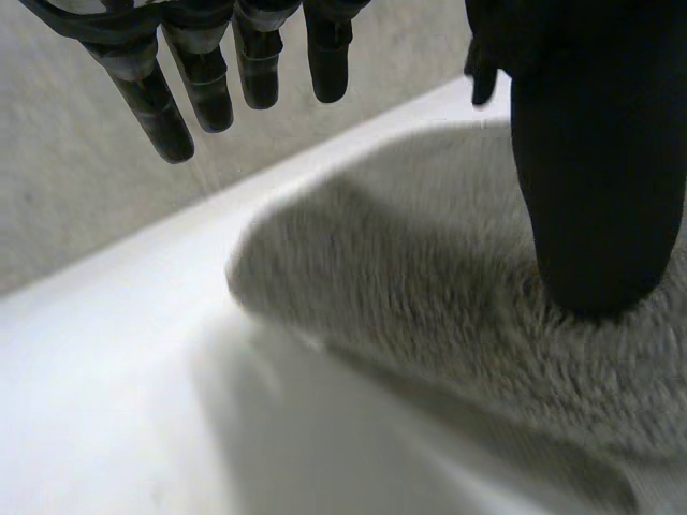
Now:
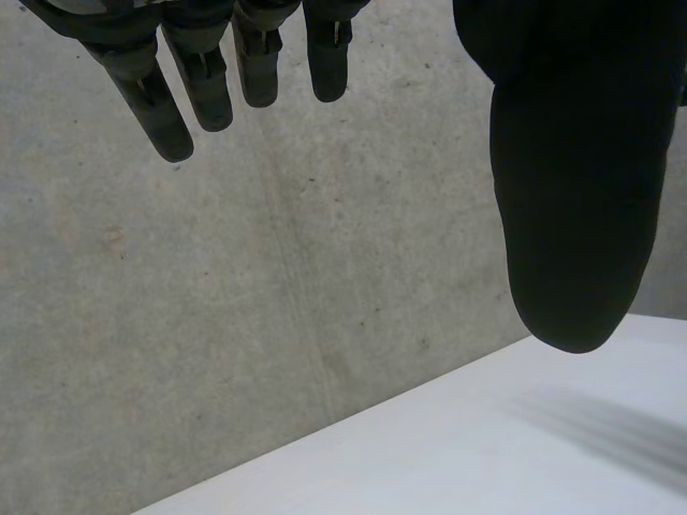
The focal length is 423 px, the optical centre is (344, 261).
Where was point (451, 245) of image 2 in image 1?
out of view
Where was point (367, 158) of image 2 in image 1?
out of view
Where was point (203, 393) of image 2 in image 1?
[23, 167]
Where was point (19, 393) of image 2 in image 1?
out of view
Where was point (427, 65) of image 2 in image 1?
out of view
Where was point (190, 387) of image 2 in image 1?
[1, 161]
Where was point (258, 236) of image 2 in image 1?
out of view
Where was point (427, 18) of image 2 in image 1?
out of view
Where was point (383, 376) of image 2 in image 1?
[263, 138]
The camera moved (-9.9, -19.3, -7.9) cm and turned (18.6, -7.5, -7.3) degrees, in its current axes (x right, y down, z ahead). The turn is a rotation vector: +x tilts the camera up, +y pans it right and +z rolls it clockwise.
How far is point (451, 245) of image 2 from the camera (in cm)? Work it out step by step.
In image 1: out of view, so can't triangulate
Depth: about 84.1 cm
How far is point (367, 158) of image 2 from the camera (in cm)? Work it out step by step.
In image 1: out of view, so can't triangulate
Depth: about 77.5 cm
